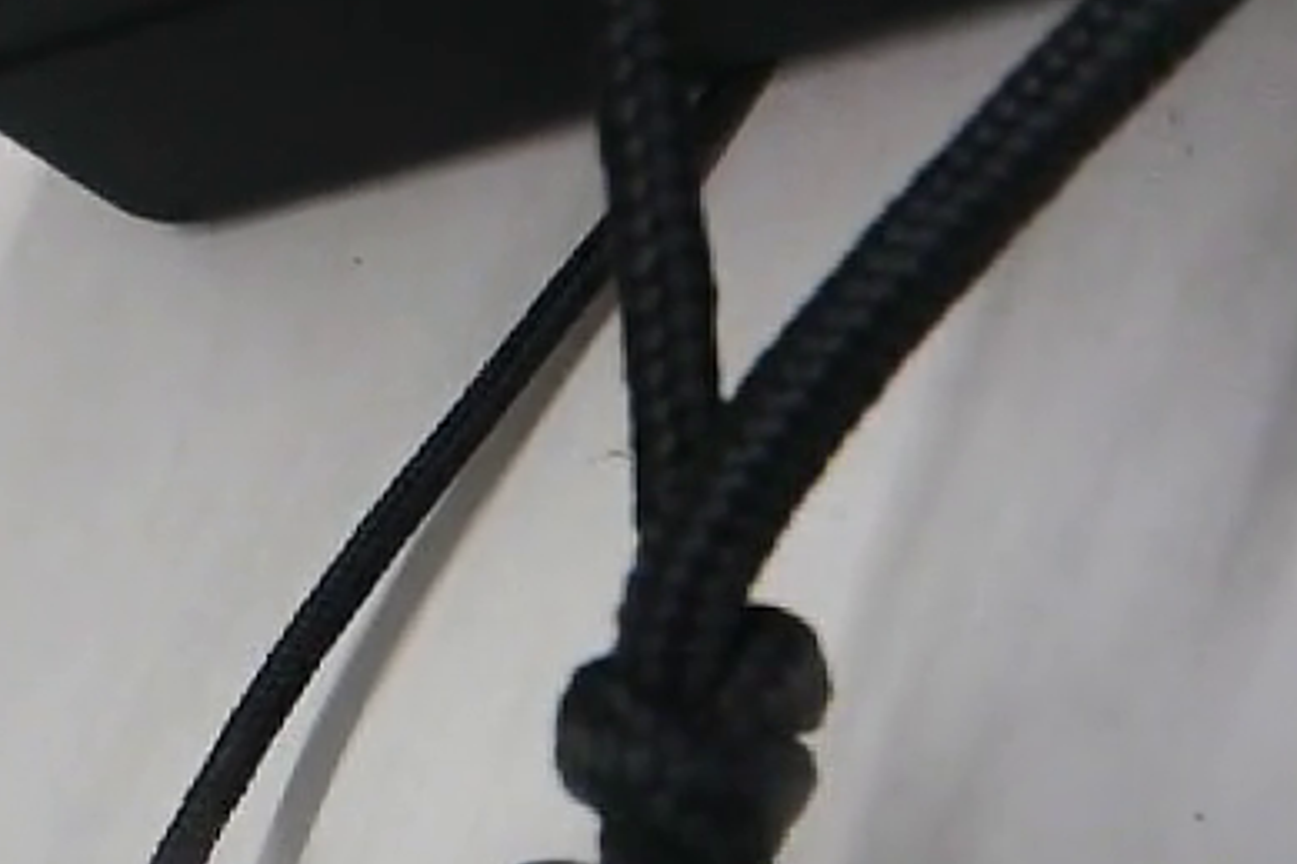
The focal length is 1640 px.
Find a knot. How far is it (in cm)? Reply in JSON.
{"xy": [708, 775], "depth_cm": 12.0}
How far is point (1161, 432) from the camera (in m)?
0.235
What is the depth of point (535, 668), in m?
0.258
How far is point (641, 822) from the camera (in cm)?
12.0
